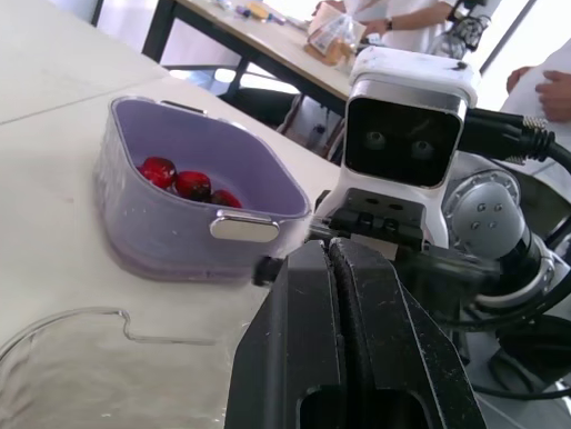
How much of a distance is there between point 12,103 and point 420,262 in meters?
0.401

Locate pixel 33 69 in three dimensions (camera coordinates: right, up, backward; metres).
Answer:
(-0.273, 0.157, -0.473)

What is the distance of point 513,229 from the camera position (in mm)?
271

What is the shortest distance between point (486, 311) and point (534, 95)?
0.977 metres

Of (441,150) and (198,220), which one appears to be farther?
(198,220)

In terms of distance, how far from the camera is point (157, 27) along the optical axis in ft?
4.126

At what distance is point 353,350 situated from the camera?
0.200 feet

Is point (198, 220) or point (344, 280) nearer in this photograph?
point (344, 280)

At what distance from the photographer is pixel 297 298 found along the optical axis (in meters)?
0.068

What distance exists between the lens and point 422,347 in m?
0.061

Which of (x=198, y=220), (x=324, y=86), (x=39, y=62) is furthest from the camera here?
(x=324, y=86)

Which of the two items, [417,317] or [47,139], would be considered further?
[47,139]

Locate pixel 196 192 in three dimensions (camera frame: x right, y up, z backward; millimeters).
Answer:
(-75, 18, -370)

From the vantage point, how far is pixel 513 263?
288 millimetres

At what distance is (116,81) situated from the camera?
55.5 cm

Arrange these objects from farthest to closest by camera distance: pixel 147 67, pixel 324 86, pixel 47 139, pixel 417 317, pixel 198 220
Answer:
pixel 324 86, pixel 147 67, pixel 47 139, pixel 198 220, pixel 417 317

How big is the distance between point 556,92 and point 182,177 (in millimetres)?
929

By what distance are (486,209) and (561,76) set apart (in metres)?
0.910

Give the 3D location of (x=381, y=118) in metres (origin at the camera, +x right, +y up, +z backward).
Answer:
(0.036, 0.036, -0.162)

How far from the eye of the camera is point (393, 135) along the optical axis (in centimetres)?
16.7

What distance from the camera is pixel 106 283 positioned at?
0.283m

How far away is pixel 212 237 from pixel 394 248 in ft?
0.492

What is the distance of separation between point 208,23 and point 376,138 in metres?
1.209
